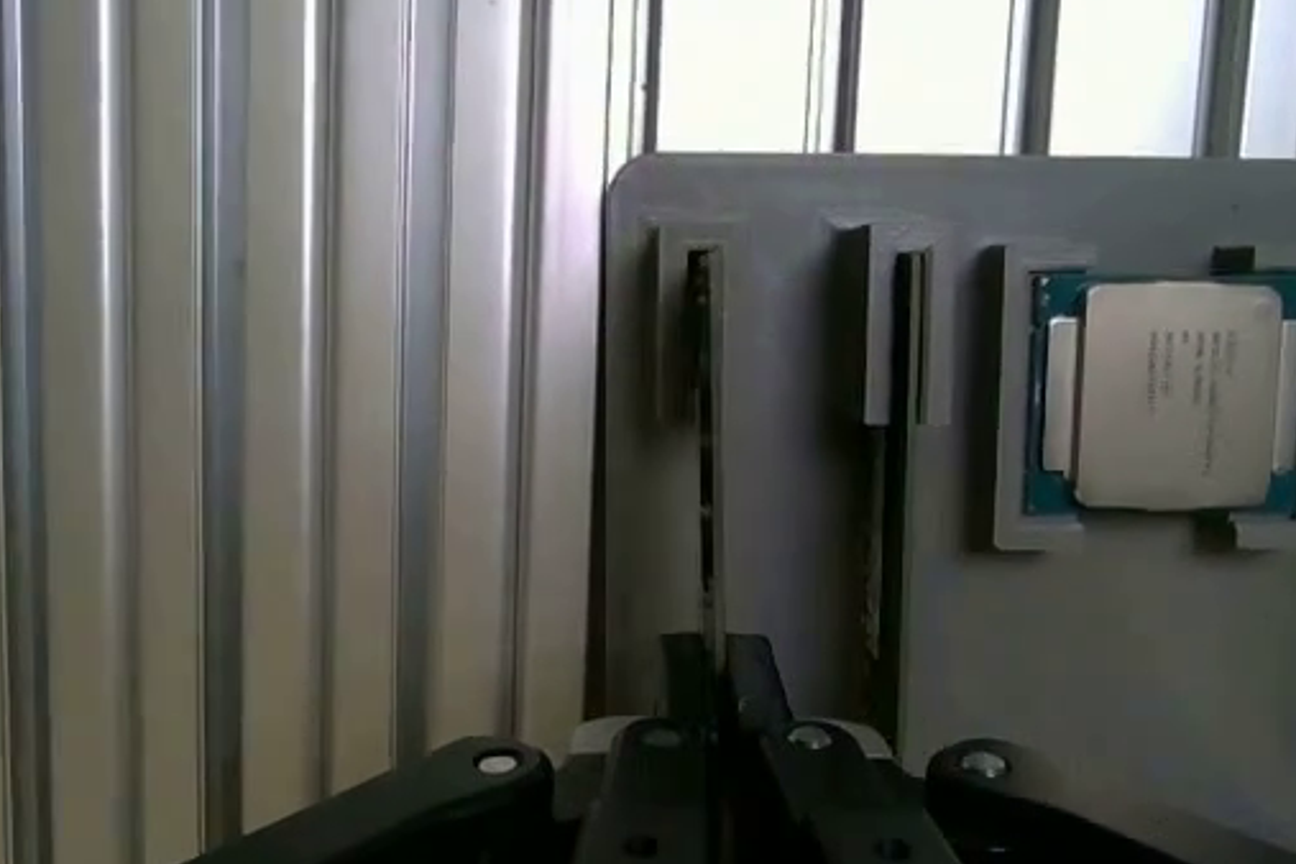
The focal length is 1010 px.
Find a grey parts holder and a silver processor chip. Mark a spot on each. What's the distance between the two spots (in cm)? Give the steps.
Grey parts holder: pixel (1184, 663), depth ≈ 20.5 cm
Silver processor chip: pixel (1179, 356), depth ≈ 18.5 cm
Difference across the image ≈ 6.3 cm
Depth difference = 20.5 − 18.5 = 2.0 cm
Total distance = √(difference across the image² + depth difference²) = √(6.3² + 2.0²) = 6.6 cm
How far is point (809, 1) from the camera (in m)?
0.199
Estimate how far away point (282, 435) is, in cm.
20.3
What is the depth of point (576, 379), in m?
0.203
